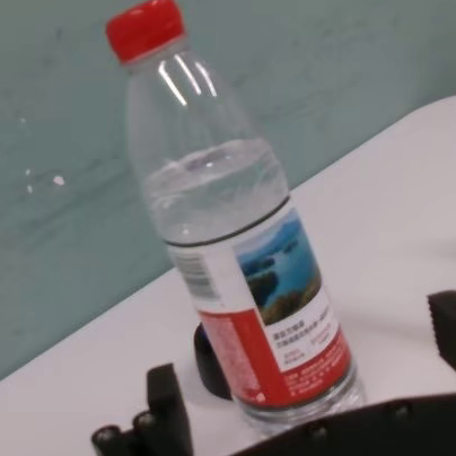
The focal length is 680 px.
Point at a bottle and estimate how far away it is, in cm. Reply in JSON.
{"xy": [215, 190], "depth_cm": 28.8}
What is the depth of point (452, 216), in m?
0.514
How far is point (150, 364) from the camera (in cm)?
48.5
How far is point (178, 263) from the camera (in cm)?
31.5
